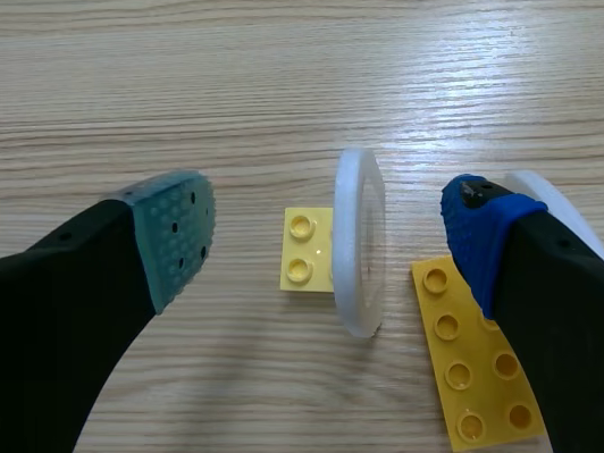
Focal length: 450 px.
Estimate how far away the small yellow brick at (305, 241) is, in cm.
17.3
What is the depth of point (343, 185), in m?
0.121
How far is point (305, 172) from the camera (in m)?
0.205
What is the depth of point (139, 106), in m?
0.216
